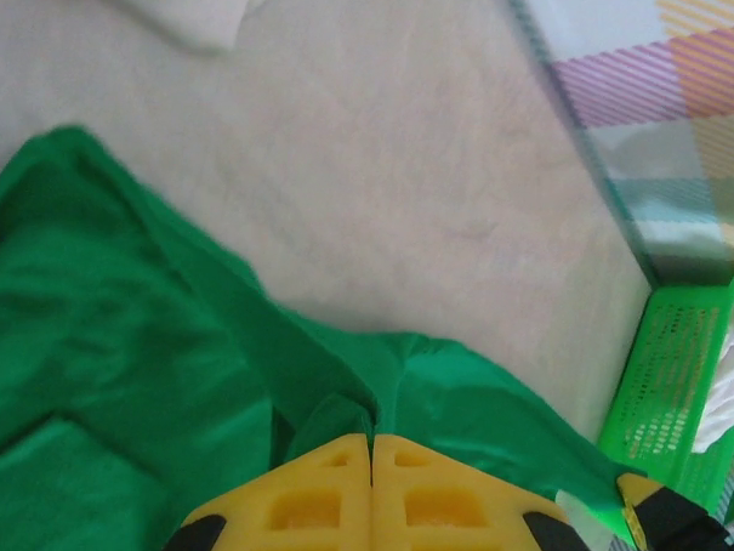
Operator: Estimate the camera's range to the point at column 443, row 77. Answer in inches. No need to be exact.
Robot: About 12 inches
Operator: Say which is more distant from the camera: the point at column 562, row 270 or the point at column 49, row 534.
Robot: The point at column 562, row 270
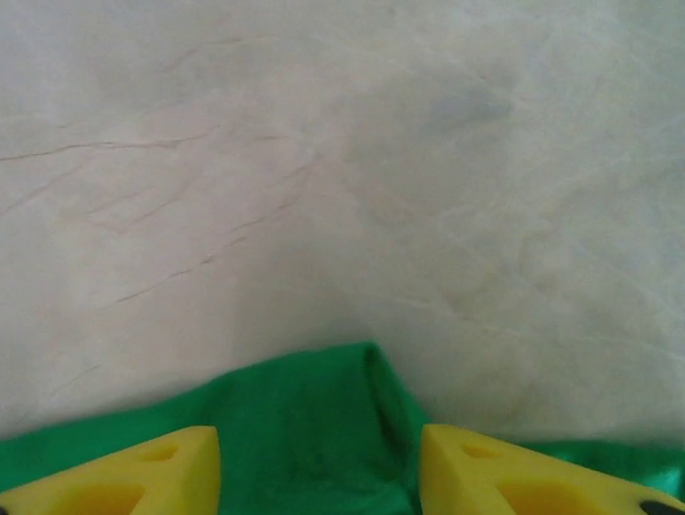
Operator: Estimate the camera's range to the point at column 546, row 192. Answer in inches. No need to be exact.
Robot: About 4 inches
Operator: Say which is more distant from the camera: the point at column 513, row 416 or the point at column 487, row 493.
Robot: The point at column 513, row 416
